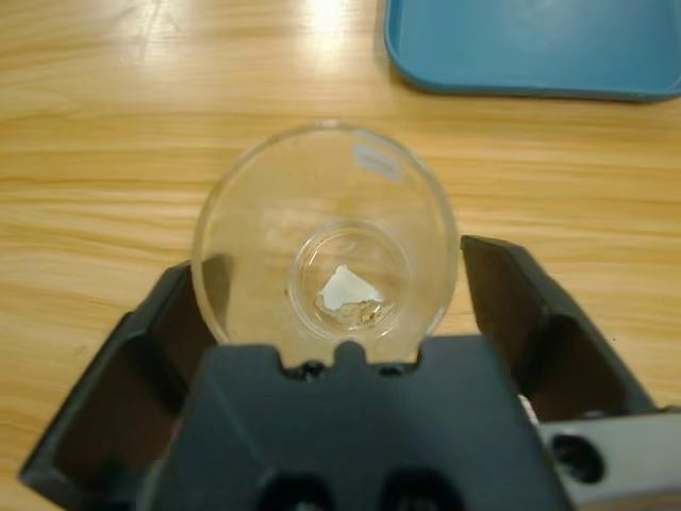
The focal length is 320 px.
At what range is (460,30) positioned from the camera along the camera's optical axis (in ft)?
0.575

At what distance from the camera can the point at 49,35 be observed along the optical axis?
0.220 meters

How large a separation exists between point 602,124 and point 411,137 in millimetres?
98

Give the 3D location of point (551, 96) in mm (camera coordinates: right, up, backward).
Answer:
(107, 94, -164)

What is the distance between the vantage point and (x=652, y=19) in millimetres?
162

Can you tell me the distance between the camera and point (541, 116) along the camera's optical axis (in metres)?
0.165

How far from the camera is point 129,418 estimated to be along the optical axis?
0.072m

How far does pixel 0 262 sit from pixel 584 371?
1.017 ft

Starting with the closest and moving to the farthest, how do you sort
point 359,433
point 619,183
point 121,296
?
point 359,433
point 619,183
point 121,296

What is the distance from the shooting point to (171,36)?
0.203 metres

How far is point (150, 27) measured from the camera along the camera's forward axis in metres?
0.206

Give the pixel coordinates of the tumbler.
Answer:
(325,238)

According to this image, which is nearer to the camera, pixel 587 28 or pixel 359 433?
pixel 359 433

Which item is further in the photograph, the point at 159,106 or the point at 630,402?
the point at 159,106

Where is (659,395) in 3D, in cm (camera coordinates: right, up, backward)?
(14.3, -5.5, -14.1)

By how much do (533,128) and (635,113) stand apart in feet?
0.172

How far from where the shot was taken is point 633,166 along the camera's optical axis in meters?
0.156

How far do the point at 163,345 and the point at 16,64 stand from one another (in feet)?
0.996

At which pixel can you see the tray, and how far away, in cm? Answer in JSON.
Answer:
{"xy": [531, 49], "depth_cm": 16.9}
